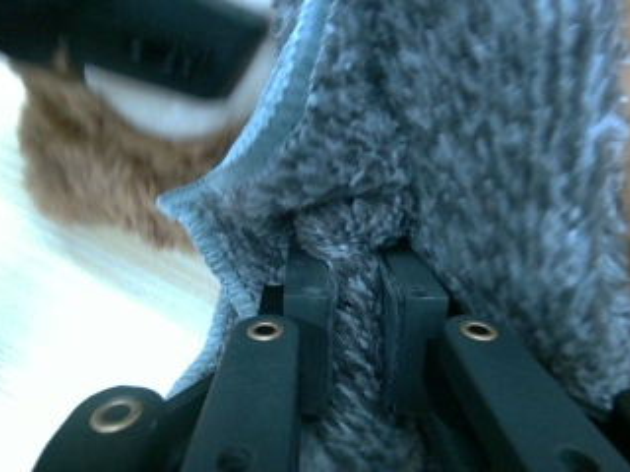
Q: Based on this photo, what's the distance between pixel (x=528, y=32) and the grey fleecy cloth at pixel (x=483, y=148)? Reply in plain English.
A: distance from pixel (x=528, y=32) to the grey fleecy cloth at pixel (x=483, y=148) is roughly 1.9 cm
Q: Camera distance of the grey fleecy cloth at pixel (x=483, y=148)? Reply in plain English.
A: The grey fleecy cloth at pixel (x=483, y=148) lies at roughly 7.4 cm from the camera.
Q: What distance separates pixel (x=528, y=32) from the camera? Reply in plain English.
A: The image puts pixel (x=528, y=32) at a depth of 6.5 cm.
